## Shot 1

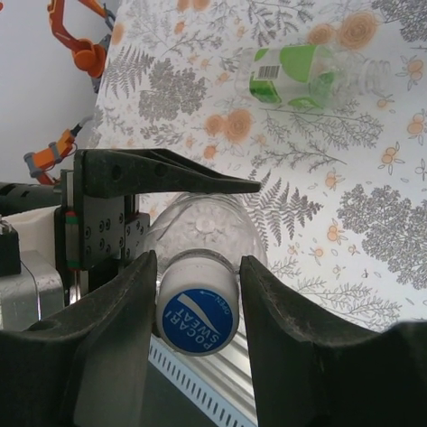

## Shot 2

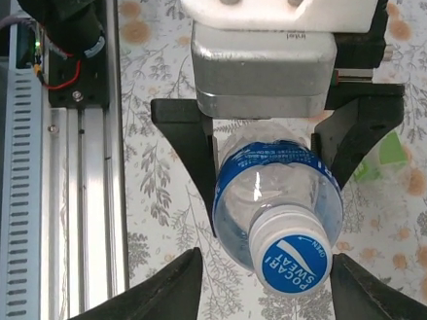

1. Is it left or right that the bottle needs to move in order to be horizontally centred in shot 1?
left
